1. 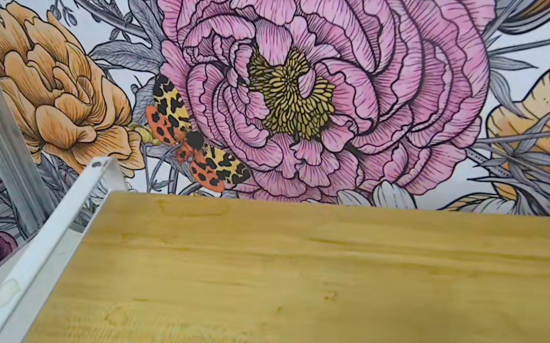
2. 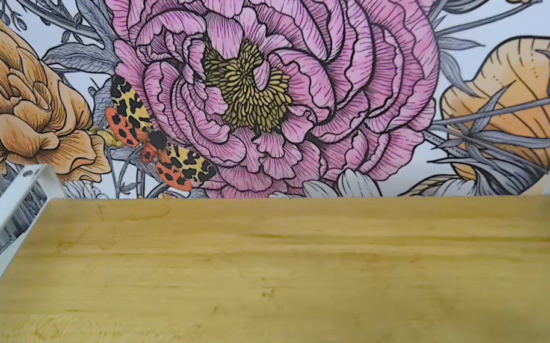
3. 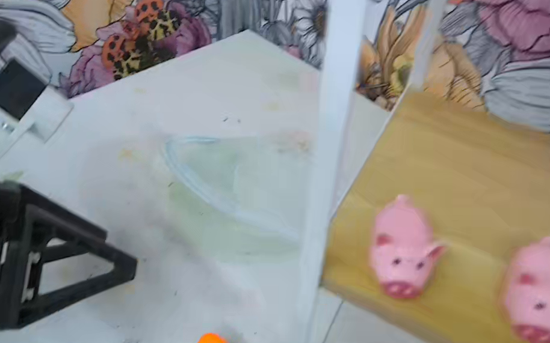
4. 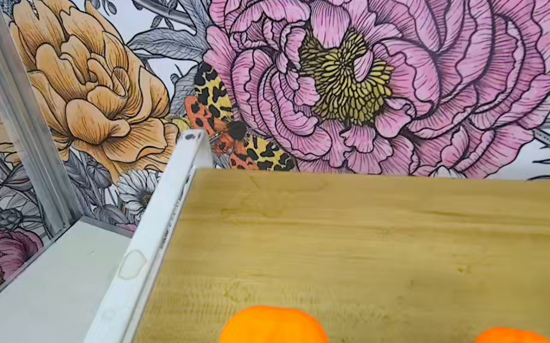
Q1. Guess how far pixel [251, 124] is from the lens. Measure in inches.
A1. 19.2 inches.

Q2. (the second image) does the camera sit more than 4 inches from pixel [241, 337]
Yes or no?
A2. Yes.

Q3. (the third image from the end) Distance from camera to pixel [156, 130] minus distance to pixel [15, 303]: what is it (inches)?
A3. Roughly 12.4 inches.

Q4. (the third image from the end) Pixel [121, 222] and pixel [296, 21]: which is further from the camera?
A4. Pixel [296, 21], by depth.

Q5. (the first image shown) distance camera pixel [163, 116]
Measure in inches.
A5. Depth: 20.2 inches.

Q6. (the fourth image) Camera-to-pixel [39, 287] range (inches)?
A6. About 23.1 inches from the camera.

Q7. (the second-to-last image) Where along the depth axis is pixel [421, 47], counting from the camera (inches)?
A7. 12.8 inches or so.

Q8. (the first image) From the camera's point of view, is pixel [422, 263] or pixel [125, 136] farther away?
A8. Pixel [125, 136] sits farther back.

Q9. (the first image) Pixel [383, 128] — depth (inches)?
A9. It's roughly 15.8 inches from the lens.

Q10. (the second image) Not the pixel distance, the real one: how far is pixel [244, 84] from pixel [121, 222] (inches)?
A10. Around 9.1 inches, point to point.

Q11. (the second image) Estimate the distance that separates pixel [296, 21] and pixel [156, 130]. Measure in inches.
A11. Roughly 8.8 inches in a straight line.

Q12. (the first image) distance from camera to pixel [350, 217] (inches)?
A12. Close to 8.9 inches.

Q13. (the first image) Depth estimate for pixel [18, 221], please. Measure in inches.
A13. Its depth is about 28.4 inches.

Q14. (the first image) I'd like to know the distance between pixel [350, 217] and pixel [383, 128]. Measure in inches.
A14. Estimated: 7.7 inches.

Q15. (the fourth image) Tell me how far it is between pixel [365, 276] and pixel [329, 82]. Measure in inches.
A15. About 11.1 inches, straight-line.

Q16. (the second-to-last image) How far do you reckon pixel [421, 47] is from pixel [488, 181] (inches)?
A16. Estimated: 4.5 inches.

